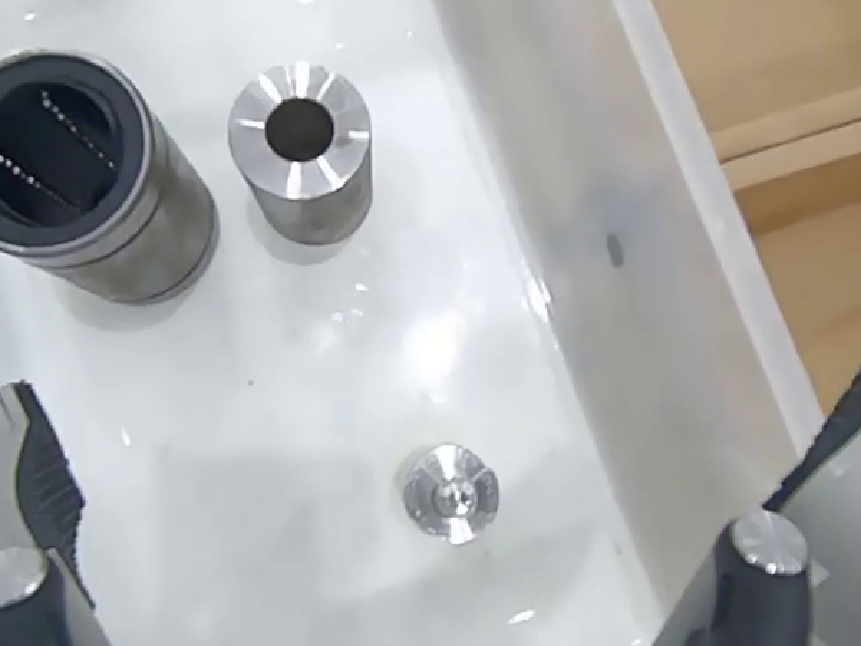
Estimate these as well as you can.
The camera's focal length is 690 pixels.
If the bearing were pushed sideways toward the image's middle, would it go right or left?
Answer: Right.
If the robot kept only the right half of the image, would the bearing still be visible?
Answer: No.
